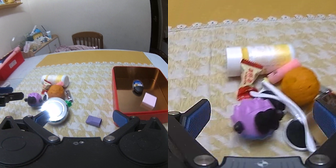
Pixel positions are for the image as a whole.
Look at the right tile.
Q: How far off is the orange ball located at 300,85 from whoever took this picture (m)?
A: 0.249 metres.
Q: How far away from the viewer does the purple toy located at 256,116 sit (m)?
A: Close to 0.202 metres.
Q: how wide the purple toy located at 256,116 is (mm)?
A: 51 millimetres
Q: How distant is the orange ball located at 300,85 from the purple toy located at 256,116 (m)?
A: About 0.077 metres, straight-line.
